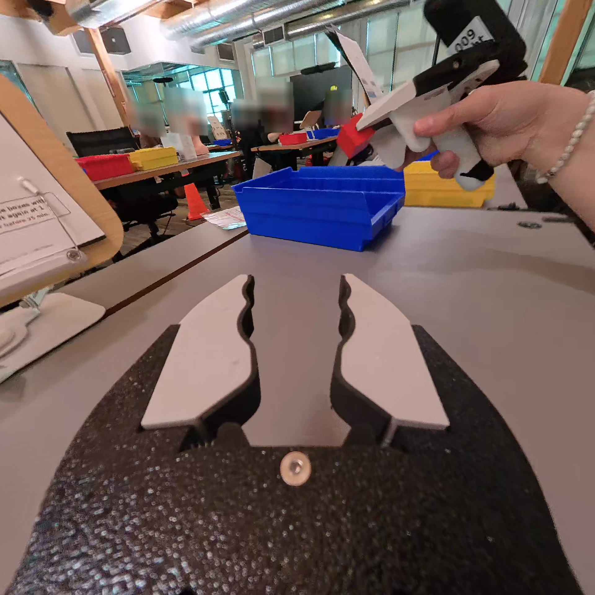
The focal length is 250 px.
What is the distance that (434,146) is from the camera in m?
0.287

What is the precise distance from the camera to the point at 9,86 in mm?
270

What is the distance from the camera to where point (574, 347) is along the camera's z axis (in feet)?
0.762

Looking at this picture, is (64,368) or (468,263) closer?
(64,368)

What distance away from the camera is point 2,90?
266 mm

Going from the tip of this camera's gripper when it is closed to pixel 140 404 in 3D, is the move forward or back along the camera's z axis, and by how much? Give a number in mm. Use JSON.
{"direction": "back", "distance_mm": 79}

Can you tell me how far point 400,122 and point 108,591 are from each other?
1.047 feet

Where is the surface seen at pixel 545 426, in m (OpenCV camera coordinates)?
(0.179, 0.093, 0.180)

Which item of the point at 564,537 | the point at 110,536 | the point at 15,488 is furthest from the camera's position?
the point at 15,488

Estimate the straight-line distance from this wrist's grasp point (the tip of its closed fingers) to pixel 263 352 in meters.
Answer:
0.146

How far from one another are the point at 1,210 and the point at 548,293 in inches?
23.50

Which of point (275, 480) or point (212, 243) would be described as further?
point (212, 243)

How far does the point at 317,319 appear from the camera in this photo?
11.89 inches

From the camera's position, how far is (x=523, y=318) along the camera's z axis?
270 millimetres

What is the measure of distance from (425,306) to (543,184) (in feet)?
2.774

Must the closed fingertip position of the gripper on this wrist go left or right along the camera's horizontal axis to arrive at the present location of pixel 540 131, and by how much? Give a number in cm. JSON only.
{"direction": "right", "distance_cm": 22.7}

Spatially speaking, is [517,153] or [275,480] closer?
[275,480]

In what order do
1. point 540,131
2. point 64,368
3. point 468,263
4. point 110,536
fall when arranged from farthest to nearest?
point 468,263, point 64,368, point 540,131, point 110,536

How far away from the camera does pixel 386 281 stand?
353mm

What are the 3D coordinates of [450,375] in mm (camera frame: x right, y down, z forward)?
(44, 22, 72)

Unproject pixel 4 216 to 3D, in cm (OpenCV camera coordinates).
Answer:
(-28.7, -8.0, 24.5)

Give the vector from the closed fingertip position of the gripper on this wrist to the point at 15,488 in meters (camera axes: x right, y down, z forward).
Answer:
(-0.204, 0.149, 0.037)

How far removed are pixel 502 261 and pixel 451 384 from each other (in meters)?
0.399

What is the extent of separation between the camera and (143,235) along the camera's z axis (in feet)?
9.731

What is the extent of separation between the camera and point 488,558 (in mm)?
39

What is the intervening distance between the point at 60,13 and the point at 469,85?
7881 millimetres

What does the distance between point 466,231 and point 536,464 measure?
1.351ft
